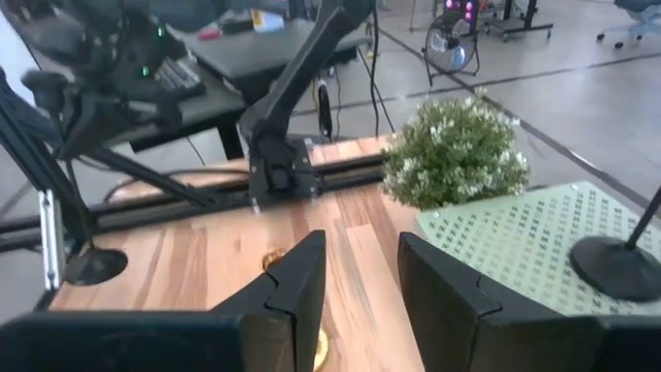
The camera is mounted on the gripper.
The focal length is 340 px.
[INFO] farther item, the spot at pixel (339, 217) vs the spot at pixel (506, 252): the spot at pixel (339, 217)
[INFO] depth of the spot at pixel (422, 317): 3.3 in
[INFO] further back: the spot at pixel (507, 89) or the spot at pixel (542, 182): the spot at pixel (507, 89)
